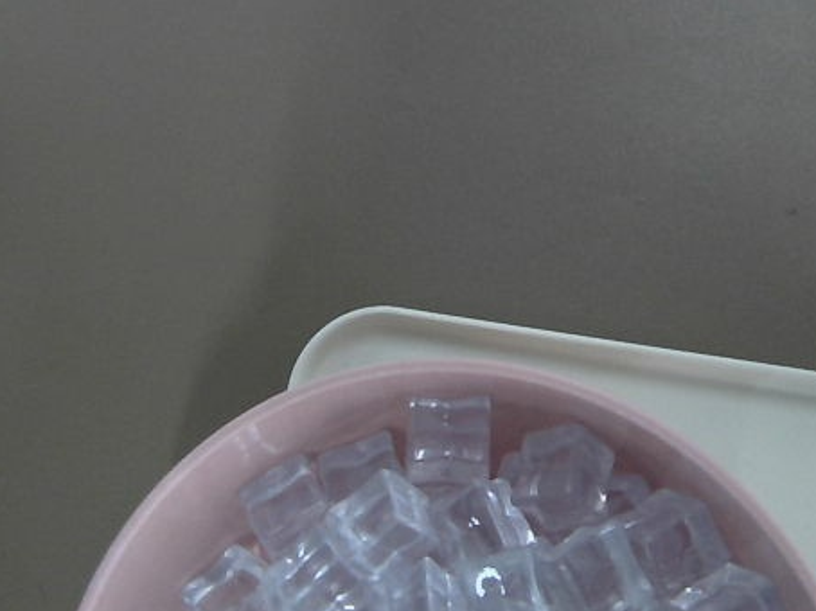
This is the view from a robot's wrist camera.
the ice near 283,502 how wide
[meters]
0.023 m
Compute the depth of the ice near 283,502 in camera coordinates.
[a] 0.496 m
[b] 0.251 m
b
